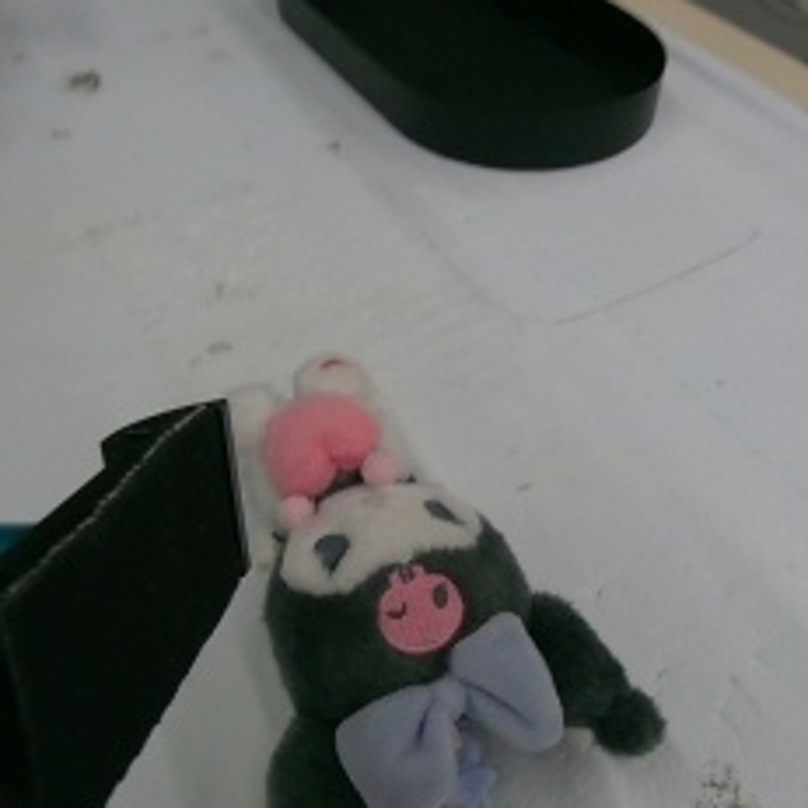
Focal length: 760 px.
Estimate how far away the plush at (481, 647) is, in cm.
17.6
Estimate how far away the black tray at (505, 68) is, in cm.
41.5
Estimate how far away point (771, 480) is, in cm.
25.4
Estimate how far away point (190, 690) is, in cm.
20.0
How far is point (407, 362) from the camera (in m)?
0.283
